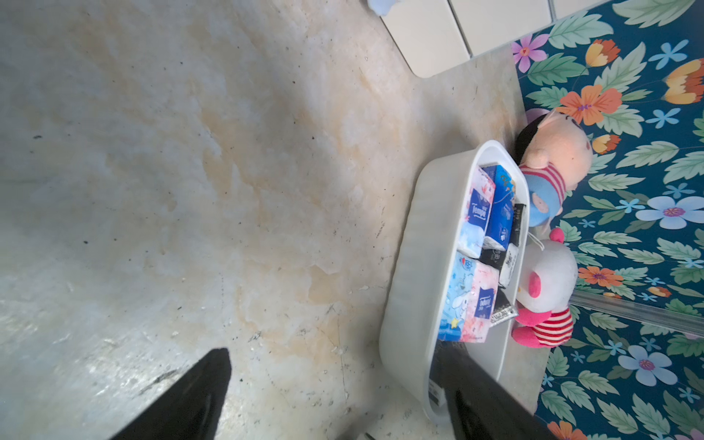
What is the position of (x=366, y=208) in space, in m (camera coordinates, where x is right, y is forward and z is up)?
(0.022, 0.225, 0.011)

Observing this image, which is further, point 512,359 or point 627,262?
point 627,262

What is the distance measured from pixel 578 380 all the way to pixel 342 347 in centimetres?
83.7

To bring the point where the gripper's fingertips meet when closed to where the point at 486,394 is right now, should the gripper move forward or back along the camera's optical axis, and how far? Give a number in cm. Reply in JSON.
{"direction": "back", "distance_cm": 2.4}

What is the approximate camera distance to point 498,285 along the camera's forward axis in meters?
0.258

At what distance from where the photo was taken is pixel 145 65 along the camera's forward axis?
0.418ft

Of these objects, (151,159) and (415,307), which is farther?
(415,307)

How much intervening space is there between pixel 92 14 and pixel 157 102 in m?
0.040

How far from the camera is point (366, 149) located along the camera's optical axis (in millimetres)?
221

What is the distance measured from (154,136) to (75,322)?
9.4 centimetres

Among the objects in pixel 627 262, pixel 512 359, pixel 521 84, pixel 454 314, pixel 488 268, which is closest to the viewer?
pixel 454 314

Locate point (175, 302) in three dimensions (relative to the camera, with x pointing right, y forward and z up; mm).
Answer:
(-96, 142, -44)

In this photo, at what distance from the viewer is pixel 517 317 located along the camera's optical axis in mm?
440

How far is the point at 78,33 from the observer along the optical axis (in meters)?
0.113

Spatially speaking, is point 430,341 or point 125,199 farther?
point 430,341

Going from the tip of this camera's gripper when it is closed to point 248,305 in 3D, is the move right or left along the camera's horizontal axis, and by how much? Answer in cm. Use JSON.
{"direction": "left", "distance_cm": 6.4}

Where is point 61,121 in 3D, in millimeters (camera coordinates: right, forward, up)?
(-127, 111, 43)

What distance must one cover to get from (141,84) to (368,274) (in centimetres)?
20.2

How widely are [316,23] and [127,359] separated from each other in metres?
0.235

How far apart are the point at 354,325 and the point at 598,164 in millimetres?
584

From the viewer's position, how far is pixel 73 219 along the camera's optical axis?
0.115 m

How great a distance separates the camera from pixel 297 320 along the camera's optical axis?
7.50 inches

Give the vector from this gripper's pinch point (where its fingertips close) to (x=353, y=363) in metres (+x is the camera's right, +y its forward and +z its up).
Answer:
(0.010, 0.133, -0.073)

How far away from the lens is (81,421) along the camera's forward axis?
0.398 feet

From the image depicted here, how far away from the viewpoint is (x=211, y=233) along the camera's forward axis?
0.151m

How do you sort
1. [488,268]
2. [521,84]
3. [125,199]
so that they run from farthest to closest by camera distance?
[521,84] > [488,268] > [125,199]

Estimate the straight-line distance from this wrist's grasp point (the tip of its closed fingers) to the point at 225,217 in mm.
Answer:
108
